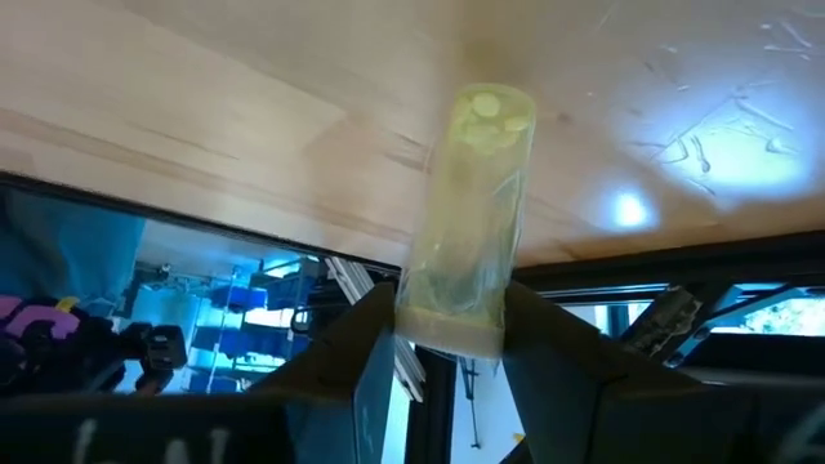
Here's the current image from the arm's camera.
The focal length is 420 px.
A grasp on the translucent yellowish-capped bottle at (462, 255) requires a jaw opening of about 2.5cm.
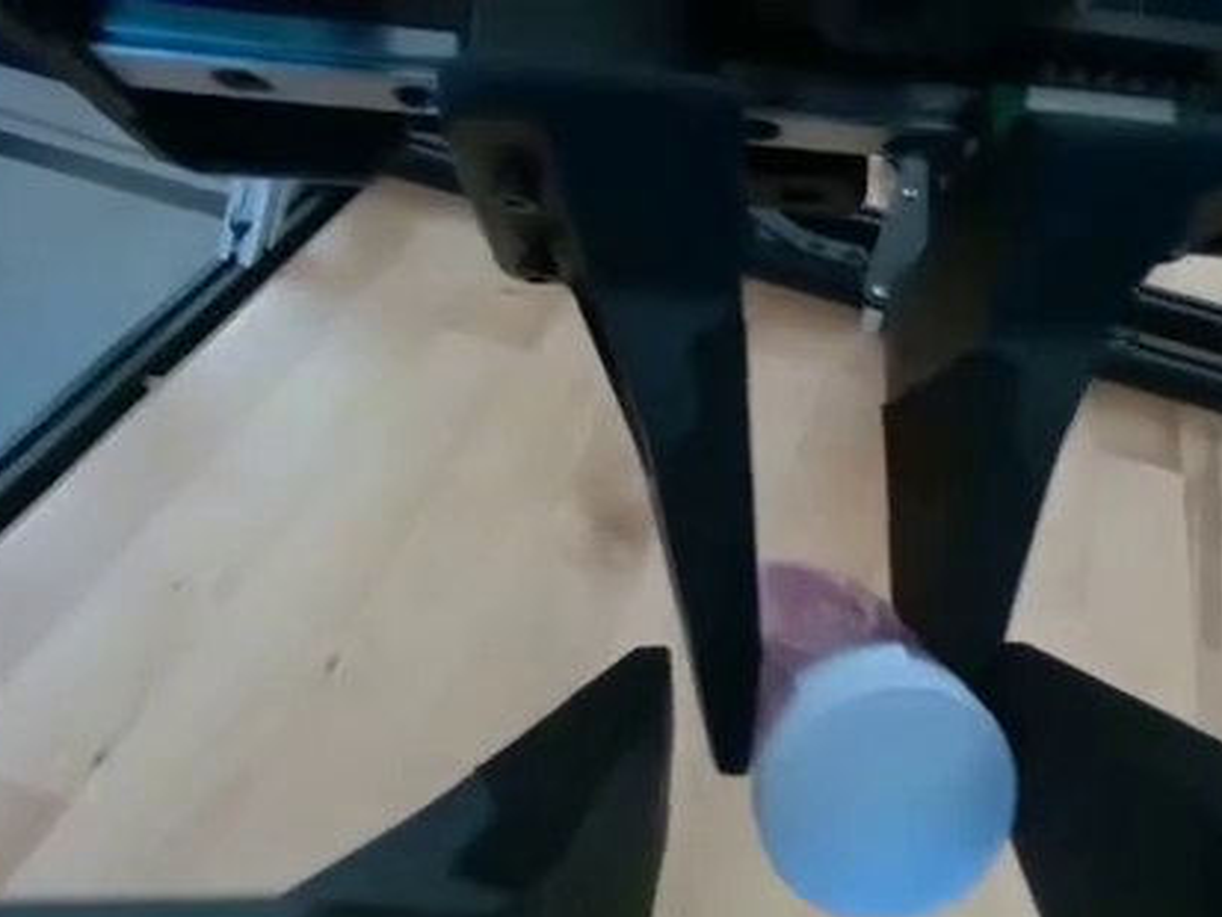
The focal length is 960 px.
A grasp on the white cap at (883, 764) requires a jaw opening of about 2.6cm.
